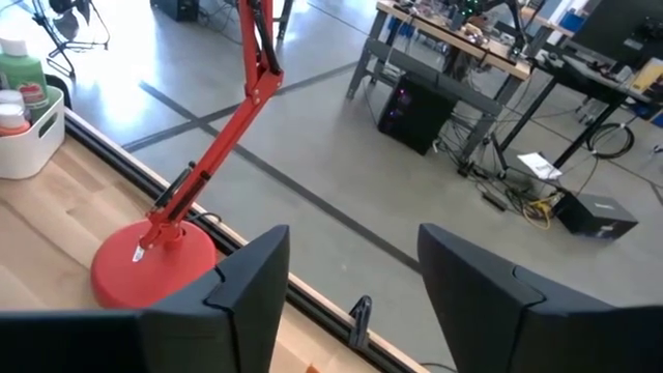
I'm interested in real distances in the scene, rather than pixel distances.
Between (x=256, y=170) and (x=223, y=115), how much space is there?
22.34 inches

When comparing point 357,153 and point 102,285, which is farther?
point 357,153

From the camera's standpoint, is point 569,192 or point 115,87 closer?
point 115,87

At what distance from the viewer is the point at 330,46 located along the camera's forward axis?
12.812 feet

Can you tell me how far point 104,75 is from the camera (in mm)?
2166

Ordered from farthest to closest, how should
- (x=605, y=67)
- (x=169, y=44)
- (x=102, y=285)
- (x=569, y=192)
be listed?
(x=169, y=44)
(x=569, y=192)
(x=605, y=67)
(x=102, y=285)

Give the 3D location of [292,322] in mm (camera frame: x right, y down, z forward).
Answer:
(-50, 186, 448)

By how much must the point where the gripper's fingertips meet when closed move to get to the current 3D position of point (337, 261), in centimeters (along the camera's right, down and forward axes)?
(2.5, 36.1, 153.1)

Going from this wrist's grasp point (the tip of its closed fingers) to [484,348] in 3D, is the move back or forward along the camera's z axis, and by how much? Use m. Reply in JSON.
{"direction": "back", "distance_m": 0.038}

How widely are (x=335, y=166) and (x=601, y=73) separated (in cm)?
196.2

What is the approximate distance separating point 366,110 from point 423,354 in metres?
2.079

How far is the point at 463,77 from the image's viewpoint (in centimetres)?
272.8

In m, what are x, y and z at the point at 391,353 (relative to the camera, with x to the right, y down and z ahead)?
(0.080, 0.224, 0.441)

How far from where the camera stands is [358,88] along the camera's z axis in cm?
327.9

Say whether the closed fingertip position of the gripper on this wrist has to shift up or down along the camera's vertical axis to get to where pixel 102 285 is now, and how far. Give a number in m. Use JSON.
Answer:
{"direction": "down", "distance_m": 0.098}

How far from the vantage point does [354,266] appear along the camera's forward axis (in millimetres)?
1651

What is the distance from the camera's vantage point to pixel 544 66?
2505 millimetres

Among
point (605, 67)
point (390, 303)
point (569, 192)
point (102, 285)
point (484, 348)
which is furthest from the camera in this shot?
point (569, 192)

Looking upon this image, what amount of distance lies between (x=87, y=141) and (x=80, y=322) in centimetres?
64.7

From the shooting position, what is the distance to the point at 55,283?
39.1cm

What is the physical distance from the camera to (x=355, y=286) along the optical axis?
5.149ft

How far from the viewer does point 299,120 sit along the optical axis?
2.518 meters

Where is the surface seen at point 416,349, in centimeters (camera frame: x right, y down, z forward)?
(36.9, 70.5, 142.3)

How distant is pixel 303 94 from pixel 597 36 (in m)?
2.067

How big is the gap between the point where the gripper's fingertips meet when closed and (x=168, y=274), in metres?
0.384

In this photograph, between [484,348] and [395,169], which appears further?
[395,169]

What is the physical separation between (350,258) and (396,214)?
19.86 inches
